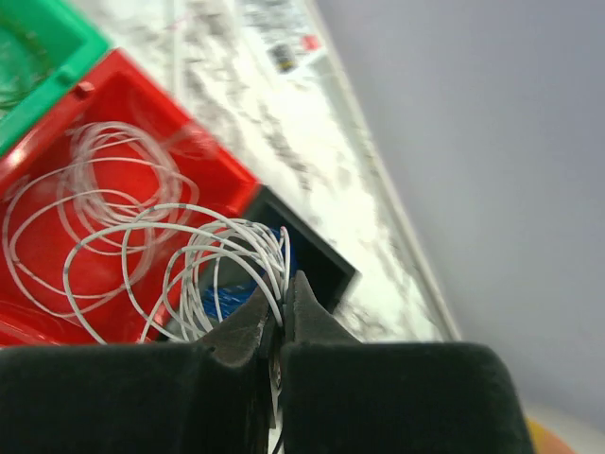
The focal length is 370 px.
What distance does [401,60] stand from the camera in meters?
0.351

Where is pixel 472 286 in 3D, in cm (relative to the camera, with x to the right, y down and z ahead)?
(21.7, 7.3, 48.0)

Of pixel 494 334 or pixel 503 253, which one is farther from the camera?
pixel 494 334

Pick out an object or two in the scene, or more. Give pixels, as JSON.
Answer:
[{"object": "loose white cable coil", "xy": [190, 246]}]

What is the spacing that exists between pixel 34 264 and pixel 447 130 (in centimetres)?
36.7

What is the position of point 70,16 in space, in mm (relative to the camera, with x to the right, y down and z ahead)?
(-125, -114, 195)

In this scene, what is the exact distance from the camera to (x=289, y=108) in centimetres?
36.6

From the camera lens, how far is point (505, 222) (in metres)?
0.383

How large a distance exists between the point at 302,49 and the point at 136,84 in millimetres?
203

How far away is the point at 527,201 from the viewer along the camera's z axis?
350 mm

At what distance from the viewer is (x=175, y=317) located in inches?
9.11

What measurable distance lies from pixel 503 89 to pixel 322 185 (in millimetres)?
185

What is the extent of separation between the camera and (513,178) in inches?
13.59

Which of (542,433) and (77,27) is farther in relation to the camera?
(542,433)

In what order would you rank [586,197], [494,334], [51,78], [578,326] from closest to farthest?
1. [51,78]
2. [586,197]
3. [578,326]
4. [494,334]

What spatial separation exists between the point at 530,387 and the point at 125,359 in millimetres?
633

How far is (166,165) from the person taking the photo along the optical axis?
0.945ft

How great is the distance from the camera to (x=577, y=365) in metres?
0.436
